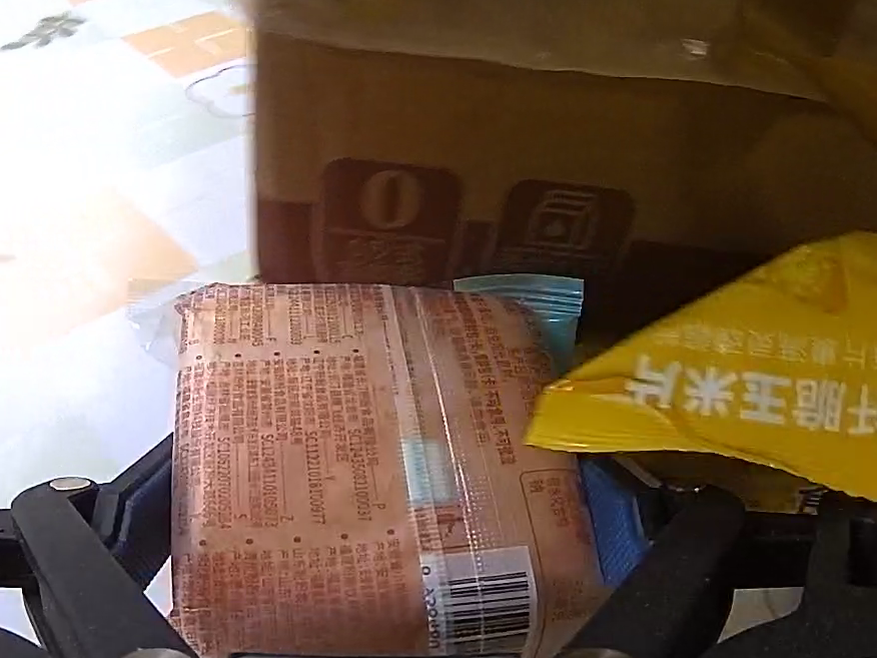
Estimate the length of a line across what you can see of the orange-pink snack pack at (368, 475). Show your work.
Real span ~ 6.7 cm
Endpoints: (173, 471), (577, 481)
Span in the image = sqrt((577 - 173)**2 + (481 - 471)**2) = 404 px
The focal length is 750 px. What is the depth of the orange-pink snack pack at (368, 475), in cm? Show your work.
Depth = focal length * real span / span in the image = 750 * 6.7 / 404 = 12.4 cm
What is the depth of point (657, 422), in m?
0.11
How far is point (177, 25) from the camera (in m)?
0.35
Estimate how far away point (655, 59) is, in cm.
15.4
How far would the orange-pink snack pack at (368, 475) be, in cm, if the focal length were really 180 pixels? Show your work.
Depth = focal length * real span / span in the image = 180 * 6.7 / 404 = 3.0 cm
